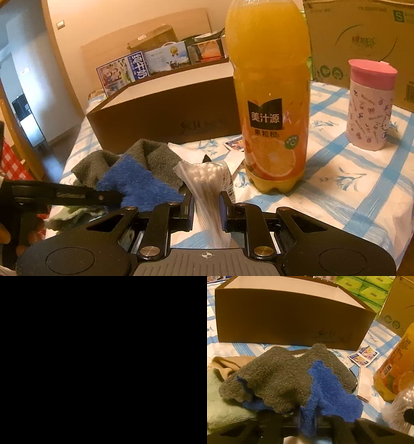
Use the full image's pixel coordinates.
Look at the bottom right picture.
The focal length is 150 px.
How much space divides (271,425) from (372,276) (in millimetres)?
731

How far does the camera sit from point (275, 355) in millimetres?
135

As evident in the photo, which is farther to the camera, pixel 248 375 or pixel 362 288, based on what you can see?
pixel 362 288

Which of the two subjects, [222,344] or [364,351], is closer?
[222,344]

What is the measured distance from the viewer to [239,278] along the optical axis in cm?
35.4

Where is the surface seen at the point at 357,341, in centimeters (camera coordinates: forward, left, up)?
(34.9, -11.7, 4.8)

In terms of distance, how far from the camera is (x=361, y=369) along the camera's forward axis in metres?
0.303

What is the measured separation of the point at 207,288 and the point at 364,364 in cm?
78.0

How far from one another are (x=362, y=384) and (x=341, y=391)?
0.130 metres

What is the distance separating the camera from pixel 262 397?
122mm

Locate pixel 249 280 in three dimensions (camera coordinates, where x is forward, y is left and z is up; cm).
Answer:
(39.2, 19.4, 26.1)

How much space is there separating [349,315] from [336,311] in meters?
0.034

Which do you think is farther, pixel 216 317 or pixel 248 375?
pixel 216 317

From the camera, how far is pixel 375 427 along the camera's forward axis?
76 mm

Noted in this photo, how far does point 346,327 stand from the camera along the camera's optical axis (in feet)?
1.033

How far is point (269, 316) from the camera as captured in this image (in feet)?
0.849

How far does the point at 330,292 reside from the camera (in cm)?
48.6
